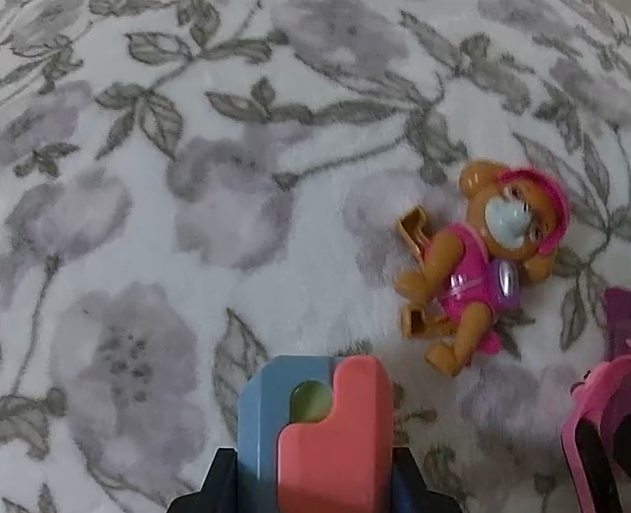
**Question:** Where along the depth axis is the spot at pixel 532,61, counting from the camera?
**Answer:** 18.1 cm

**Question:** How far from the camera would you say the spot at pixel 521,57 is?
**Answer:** 18.1 cm

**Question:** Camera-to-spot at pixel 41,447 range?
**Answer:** 10.6 cm

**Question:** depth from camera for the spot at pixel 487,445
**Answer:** 11.4 cm

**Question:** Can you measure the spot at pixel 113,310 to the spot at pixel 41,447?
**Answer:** 5.2 cm

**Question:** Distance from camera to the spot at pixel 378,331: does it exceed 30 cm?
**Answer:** Nope

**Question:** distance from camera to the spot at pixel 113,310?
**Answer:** 12.4 cm

